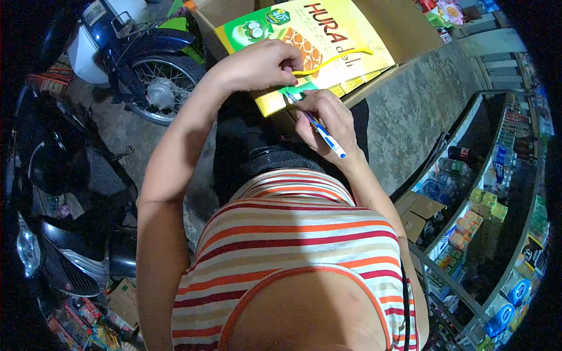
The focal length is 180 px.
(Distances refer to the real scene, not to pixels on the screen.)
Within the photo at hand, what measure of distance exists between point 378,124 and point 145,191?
3.867 feet

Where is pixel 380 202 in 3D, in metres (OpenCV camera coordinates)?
(0.177, 0.039, 0.293)

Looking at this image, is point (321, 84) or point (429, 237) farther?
point (429, 237)

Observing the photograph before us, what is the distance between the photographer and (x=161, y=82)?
0.580m

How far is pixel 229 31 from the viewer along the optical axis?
0.225 metres

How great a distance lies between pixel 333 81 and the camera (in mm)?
267

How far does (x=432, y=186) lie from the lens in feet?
2.990

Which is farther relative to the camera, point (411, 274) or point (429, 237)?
point (429, 237)

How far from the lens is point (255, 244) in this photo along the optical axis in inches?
6.45

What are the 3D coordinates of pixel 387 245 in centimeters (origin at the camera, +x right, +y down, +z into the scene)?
(12.1, 7.5, 17.4)

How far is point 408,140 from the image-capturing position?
103.4 centimetres

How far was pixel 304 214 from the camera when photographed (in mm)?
191

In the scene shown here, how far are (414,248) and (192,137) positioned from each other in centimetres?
96.7

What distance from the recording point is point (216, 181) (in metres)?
0.463

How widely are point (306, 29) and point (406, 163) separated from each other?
1.193m

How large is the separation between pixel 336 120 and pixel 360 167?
0.104 meters

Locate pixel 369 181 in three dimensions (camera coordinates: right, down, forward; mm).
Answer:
(148, 1, 286)

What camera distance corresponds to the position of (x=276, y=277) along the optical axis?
145mm

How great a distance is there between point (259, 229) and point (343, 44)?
1.100 ft

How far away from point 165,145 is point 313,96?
20.0cm
